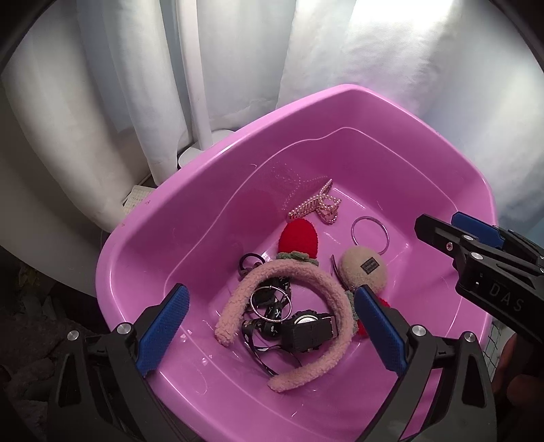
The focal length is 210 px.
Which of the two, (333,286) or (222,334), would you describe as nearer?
(222,334)

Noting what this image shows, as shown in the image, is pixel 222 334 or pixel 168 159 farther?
pixel 168 159

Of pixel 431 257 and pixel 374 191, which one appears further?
pixel 374 191

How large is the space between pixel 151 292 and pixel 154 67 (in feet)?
0.85

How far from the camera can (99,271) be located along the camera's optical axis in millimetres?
89

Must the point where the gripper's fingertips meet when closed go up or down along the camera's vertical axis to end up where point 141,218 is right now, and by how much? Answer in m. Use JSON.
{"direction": "up", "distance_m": 0.041}

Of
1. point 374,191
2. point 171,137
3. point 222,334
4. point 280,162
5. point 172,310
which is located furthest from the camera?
point 374,191

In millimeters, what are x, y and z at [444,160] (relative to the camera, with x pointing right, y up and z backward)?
(228, 89, -194)

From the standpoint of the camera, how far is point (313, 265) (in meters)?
0.26

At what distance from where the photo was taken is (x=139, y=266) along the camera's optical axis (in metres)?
0.12

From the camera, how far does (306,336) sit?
0.608 feet

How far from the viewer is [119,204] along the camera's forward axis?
309 mm

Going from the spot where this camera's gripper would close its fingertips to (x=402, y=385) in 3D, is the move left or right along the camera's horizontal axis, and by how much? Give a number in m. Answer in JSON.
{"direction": "right", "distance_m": 0.041}

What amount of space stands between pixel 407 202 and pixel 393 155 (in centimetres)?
8.0

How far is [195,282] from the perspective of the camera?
0.643ft

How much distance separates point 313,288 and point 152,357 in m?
0.23

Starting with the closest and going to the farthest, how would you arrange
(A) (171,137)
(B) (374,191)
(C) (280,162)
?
(C) (280,162) → (A) (171,137) → (B) (374,191)

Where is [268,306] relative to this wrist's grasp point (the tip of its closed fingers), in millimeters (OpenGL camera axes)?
(-4, -64, -117)

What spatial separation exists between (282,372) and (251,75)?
19.17 inches

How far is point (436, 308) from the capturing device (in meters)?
0.15

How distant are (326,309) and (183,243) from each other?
0.670 feet

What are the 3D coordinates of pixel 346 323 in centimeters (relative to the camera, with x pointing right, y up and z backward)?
(8.8, -11.2, -21.6)

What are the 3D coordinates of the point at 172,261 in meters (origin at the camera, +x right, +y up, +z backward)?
(-0.079, -0.026, -0.151)

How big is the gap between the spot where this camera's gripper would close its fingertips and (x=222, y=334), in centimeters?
9.3

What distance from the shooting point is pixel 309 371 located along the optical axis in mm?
169

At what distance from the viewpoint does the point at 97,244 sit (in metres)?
0.33

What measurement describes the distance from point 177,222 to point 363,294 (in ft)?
0.41
